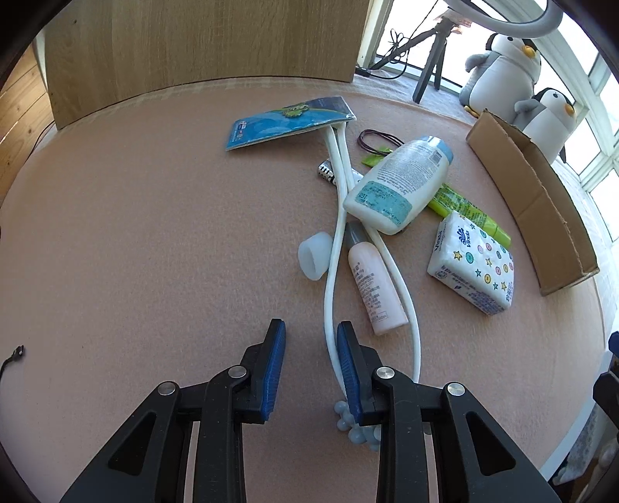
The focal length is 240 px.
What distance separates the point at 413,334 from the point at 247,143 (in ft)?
0.62

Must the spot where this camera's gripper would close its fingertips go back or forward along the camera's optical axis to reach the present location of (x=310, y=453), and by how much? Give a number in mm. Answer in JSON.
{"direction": "back", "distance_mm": 32}

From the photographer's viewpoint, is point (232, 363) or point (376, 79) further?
point (376, 79)

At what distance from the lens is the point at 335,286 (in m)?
0.14

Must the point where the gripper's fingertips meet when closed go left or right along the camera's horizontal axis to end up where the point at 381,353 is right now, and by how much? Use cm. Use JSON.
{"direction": "right", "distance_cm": 4.1}

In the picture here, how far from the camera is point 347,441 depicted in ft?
0.34

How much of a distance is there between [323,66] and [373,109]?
4.38 inches

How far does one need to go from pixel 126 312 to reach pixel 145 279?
0.03m

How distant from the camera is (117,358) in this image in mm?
101

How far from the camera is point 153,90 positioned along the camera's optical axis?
22.9 centimetres

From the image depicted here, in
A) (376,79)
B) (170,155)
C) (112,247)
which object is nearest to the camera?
(112,247)

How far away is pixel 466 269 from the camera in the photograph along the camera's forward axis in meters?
0.13

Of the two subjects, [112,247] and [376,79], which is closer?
[112,247]

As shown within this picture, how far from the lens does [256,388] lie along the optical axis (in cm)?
7.1

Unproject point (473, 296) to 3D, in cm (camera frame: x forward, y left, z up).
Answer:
(14.3, -11.7, -2.3)

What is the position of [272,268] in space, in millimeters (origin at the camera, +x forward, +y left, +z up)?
(141, 23, -3)

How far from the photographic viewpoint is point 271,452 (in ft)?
0.32

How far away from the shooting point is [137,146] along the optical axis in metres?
0.17

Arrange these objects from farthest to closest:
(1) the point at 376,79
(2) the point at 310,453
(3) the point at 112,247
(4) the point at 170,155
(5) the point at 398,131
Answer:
1. (1) the point at 376,79
2. (5) the point at 398,131
3. (4) the point at 170,155
4. (3) the point at 112,247
5. (2) the point at 310,453

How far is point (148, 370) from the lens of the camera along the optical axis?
10.3 cm

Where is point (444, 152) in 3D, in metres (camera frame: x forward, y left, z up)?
(0.166, -0.115, 0.096)

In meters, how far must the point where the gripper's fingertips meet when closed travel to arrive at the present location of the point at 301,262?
0.04

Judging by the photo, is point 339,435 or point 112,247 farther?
point 112,247

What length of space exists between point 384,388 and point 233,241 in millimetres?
121

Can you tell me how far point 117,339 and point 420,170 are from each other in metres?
0.23

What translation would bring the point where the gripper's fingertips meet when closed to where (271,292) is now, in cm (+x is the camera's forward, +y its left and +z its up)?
(0.5, 2.3, 1.8)

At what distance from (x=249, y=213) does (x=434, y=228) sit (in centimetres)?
14.4
